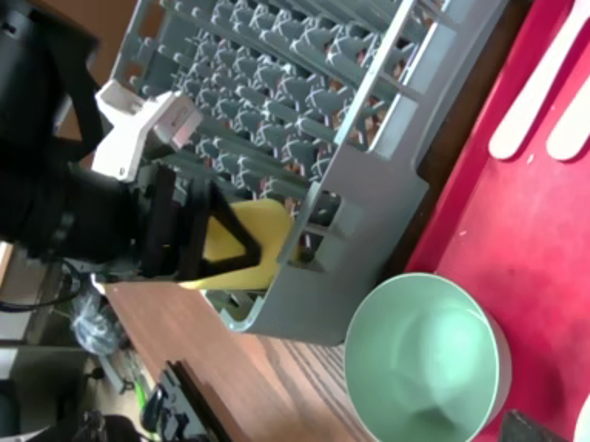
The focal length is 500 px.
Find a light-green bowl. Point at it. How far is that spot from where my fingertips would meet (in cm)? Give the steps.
Where the fingertips would meet: pixel (299, 433), depth ≈ 9.5 cm
Light-green bowl: pixel (425, 342), depth ≈ 36.9 cm
Ahead = object depth − fingertip depth = 36.9 − 9.5 = 27.4 cm
Right of the fingertips ≈ 9.3 cm
Down from the fingertips ≈ 3.4 cm
Distance = √(ahead² + right² + down²) = √(27.4² + 9.3² + 3.4²) = 29.1 cm
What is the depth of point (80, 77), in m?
0.249
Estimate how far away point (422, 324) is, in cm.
37.0
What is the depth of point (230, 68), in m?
0.613
